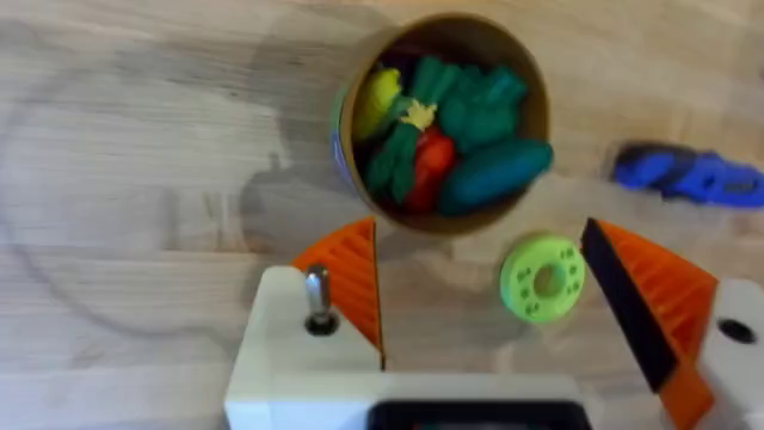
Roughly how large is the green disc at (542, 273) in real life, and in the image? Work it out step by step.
Actual size ≈ 8.5 cm
Opposite edges: (537, 321), (547, 234)
Size in pixels = √((547 − 537)² + (321 − 234)²) = 88 px
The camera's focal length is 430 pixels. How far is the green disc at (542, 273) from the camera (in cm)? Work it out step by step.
Distance from the camera = focal length × actual size ÷ size in pixels = 430 × 8.5 ÷ 88 = 41.5 cm
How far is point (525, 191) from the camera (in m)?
0.29
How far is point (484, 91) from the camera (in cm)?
27.7
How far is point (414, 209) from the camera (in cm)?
30.9
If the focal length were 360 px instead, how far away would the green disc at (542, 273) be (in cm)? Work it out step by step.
Distance from the camera = focal length × actual size ÷ size in pixels = 360 × 8.5 ÷ 88 = 34.8 cm
